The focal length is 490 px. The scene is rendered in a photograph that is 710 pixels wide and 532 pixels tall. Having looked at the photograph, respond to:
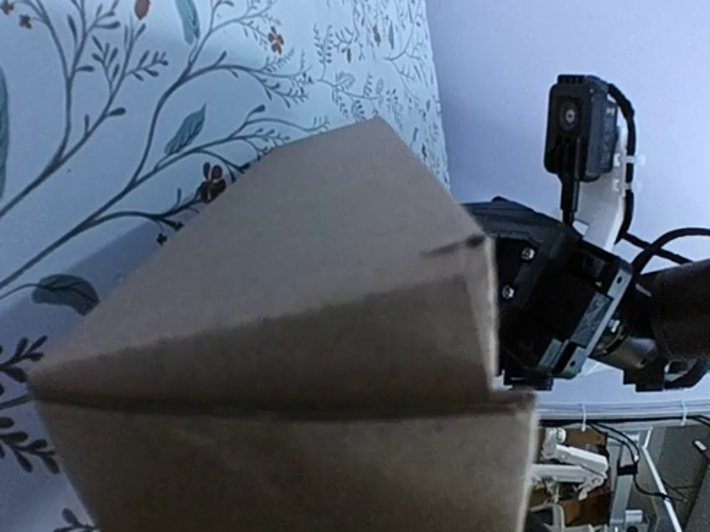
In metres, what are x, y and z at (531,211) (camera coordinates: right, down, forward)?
(0.091, -0.027, 0.241)

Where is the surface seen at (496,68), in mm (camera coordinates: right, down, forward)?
(199, -268, 624)

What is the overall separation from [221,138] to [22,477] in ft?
0.435

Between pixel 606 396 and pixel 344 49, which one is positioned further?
pixel 606 396

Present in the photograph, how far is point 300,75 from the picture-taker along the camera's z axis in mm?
236

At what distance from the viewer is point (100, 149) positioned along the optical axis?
0.120 meters

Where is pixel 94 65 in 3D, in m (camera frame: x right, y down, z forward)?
(-0.072, -0.055, 0.115)

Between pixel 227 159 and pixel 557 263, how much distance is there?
161 mm

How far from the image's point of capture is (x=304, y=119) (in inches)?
9.51

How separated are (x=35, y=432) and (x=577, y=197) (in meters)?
0.256

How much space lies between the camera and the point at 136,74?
0.131m

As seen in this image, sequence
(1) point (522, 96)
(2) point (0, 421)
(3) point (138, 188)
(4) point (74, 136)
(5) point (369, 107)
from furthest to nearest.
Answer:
(1) point (522, 96) → (5) point (369, 107) → (3) point (138, 188) → (4) point (74, 136) → (2) point (0, 421)

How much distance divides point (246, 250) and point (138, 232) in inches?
3.23

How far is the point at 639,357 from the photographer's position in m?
0.276

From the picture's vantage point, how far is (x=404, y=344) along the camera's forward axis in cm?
4.6

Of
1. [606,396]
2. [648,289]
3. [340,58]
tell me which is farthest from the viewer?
[606,396]

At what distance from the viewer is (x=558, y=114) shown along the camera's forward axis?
238 millimetres

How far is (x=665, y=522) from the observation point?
65.6 centimetres

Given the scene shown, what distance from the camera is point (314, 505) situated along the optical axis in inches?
1.98

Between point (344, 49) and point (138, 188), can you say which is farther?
point (344, 49)

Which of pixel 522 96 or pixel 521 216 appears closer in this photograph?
pixel 521 216

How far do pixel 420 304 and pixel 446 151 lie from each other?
668 millimetres

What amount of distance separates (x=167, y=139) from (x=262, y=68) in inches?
2.92
